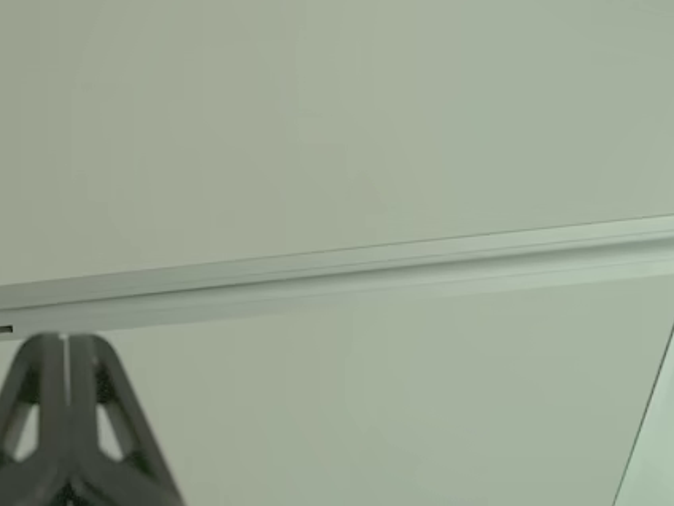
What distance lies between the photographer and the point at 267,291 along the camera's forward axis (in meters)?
0.84

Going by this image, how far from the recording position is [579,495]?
117.5 cm

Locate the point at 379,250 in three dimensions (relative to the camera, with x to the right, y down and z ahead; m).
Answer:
(0.039, -0.002, 0.860)

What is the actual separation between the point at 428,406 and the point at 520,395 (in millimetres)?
116

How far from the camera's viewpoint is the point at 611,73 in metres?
0.86

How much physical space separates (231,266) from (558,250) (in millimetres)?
360

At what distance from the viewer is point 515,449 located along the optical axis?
108.3 cm

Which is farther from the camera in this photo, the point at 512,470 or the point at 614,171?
the point at 512,470

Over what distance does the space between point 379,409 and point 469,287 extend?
177 millimetres

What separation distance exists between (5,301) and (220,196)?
0.24 metres

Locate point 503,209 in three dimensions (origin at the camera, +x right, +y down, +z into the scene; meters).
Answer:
(0.161, -0.043, 0.892)

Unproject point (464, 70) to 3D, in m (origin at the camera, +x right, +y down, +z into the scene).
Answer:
(0.110, -0.166, 0.796)

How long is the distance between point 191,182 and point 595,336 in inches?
21.16

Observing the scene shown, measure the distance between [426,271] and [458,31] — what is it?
0.820ft

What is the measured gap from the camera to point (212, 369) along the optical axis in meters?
0.86

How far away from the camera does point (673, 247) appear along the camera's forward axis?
997mm

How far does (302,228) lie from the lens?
815 millimetres

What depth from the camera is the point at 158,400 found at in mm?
846

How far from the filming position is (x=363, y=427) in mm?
975
